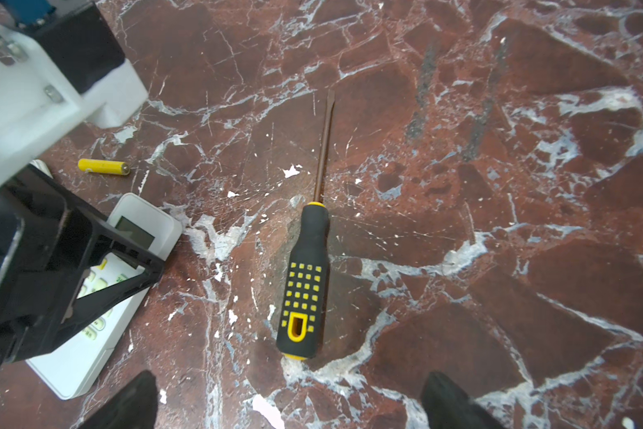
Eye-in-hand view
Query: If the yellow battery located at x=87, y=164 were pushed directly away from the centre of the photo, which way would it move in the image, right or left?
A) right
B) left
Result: B)
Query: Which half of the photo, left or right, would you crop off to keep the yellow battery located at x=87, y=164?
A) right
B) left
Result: A)
